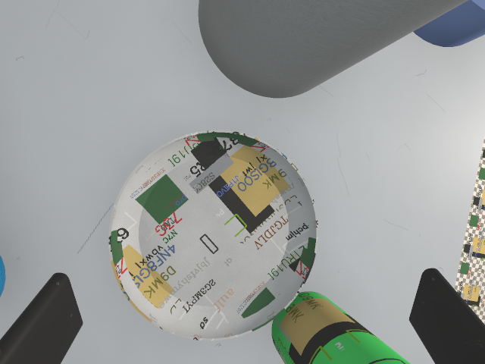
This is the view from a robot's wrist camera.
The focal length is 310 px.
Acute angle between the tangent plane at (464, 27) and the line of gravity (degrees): 0
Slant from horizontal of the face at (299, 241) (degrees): 40
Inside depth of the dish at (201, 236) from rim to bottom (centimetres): 1.6
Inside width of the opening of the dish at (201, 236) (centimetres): 13.0
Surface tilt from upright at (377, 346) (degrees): 0
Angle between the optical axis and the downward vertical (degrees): 12
